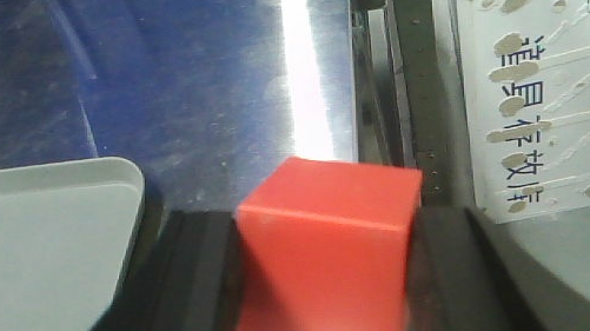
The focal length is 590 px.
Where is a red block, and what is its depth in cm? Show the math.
Position in the image: (325, 227)
Edges: (245, 261), (404, 277)
Size in pixels = √((404 - 245)² + (277 - 261)²) = 160 px
True size ≈ 3.1 cm
Depth = focal length × true size / size in pixels = 590 × 3.1 / 160 = 11.4 cm
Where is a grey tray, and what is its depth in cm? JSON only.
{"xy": [39, 234], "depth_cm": 36.4}
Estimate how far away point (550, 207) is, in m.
1.145
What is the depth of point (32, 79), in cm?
47.8
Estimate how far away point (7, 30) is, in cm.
53.8
